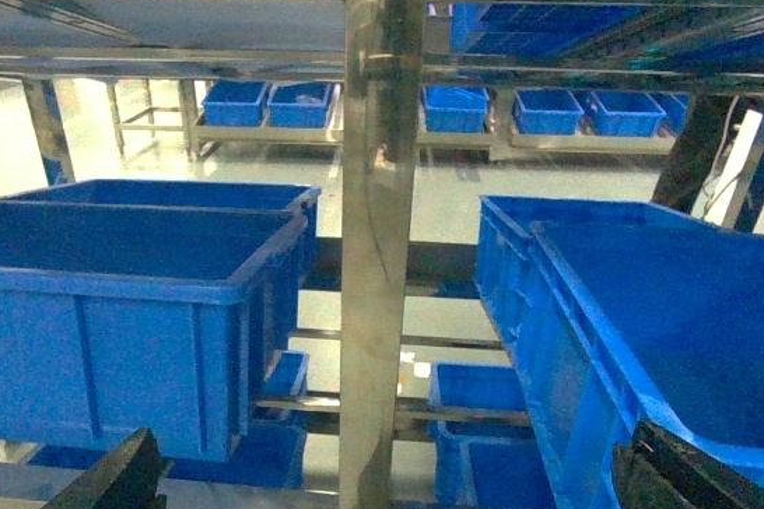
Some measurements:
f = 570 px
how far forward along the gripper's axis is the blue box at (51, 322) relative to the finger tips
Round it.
32 centimeters.
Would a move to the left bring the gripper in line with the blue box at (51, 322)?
Yes.
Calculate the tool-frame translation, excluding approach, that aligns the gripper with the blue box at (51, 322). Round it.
Left 25 centimeters, down 18 centimeters.
